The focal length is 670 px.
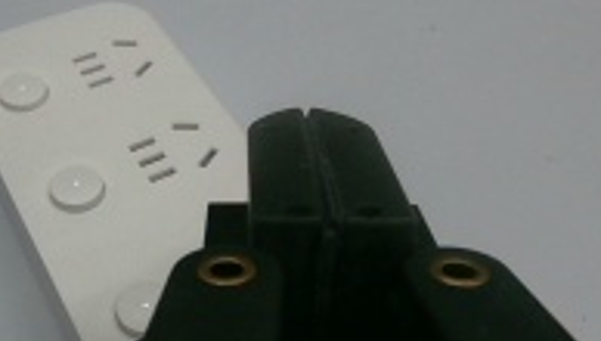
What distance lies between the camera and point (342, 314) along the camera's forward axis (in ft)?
0.27

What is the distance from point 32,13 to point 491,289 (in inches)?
9.79

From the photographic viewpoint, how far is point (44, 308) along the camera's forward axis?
0.19 meters

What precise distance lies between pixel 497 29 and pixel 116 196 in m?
0.19

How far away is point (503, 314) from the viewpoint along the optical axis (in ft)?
0.23

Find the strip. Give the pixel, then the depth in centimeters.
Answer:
(97,178), 18.0 centimeters

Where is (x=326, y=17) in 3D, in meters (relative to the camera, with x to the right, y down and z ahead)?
(0.011, -0.066, 0.294)

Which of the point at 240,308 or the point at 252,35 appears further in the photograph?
the point at 252,35

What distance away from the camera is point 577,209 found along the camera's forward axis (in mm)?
240

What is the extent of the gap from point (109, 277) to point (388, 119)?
132 millimetres

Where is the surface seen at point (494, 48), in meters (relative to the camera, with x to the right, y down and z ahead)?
(0.081, -0.051, 0.293)

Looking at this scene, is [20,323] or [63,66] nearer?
[20,323]

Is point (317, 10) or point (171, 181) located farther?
point (317, 10)

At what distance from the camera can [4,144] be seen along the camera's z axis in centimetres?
18.8

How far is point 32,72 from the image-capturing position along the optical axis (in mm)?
205

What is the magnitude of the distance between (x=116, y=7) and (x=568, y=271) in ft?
0.57

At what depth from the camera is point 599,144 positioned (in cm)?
26.2

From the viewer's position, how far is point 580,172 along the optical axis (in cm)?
25.1
